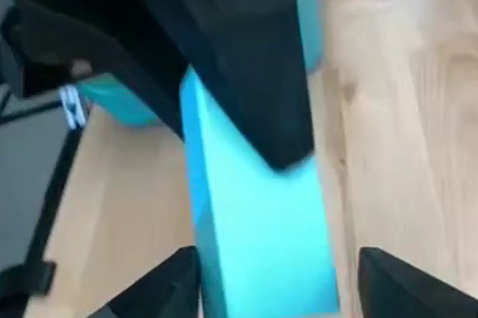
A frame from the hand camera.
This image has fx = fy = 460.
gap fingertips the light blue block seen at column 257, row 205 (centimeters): 2
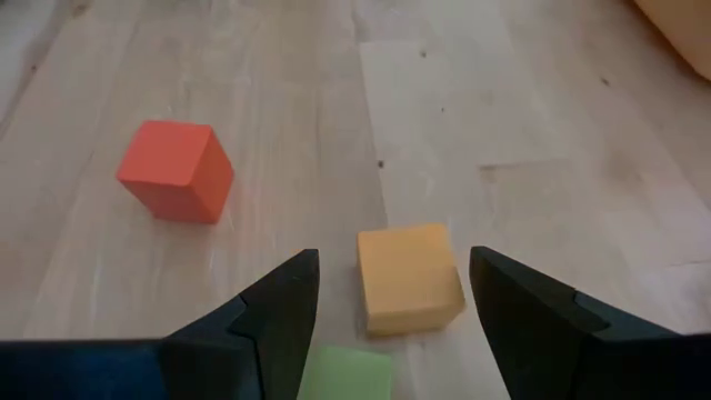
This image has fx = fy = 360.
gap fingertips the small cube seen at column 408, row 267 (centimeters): 1
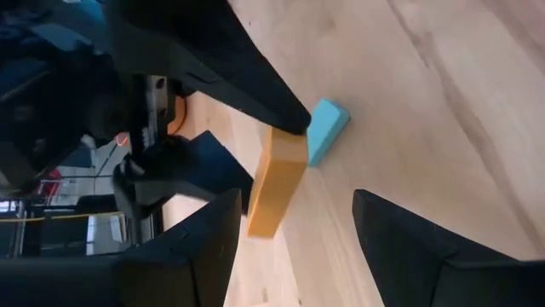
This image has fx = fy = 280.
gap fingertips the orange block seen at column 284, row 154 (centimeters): 2
